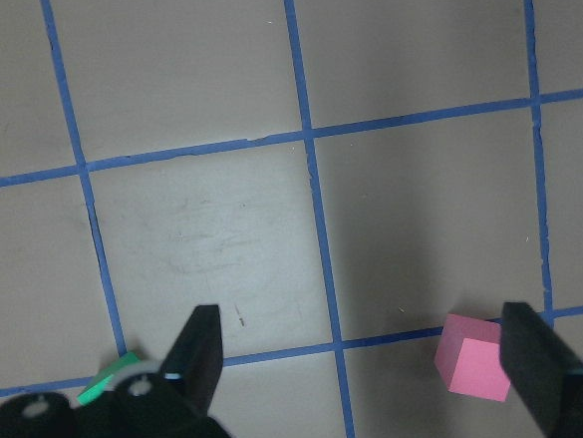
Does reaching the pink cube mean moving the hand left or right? Right
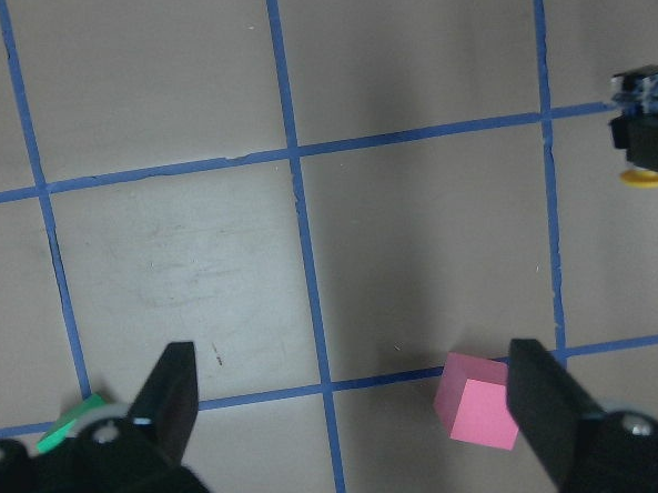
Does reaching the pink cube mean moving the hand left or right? Right
